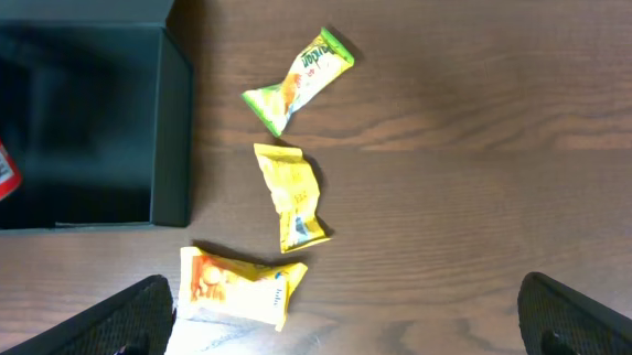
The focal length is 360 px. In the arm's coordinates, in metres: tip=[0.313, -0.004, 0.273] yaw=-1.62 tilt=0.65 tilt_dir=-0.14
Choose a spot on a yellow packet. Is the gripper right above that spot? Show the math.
Yellow packet: pixel (290, 179)
Spot straight below the gripper: (321, 262)
Gap right in the picture ~ -0.033 m
Gap up in the picture ~ 0.080 m
Picture right, in the arm's axes = (cos(yaw), sin(yaw)) = (cos(-1.62), sin(-1.62)) = (-0.049, -0.999)
Picture up, in the arm's axes = (-sin(yaw), cos(yaw)) = (0.999, -0.049)
Move = gap right * picture right + gap up * picture up = -0.033 * (-0.049, -0.999) + 0.080 * (0.999, -0.049) = (0.082, 0.029) m
Target = tip + move = (0.313, -0.004) + (0.082, 0.029) = (0.395, 0.025) m
Distance to move = sqrt(0.082**2 + 0.029**2) = 0.087 m
Lined up (within 0.02 m)? 0.087 >= 0.02, so no
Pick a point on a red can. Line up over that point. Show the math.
Red can: pixel (10, 178)
Spot straight below the gripper: (321, 262)
Gap right in the picture ~ -0.257 m
Gap up in the picture ~ 0.067 m
Picture right, in the arm's axes = (cos(yaw), sin(yaw)) = (cos(-1.62), sin(-1.62)) = (-0.049, -0.999)
Picture up, in the arm's axes = (-sin(yaw), cos(yaw)) = (0.999, -0.049)
Move = gap right * picture right + gap up * picture up = -0.257 * (-0.049, -0.999) + 0.067 * (0.999, -0.049) = (0.080, 0.253) m
Target = tip + move = (0.313, -0.004) + (0.080, 0.253) = (0.393, 0.249) m
Distance to move = sqrt(0.080**2 + 0.253**2) = 0.265 m
Already lined up (within 0.02 m)? 0.265 >= 0.02, so no
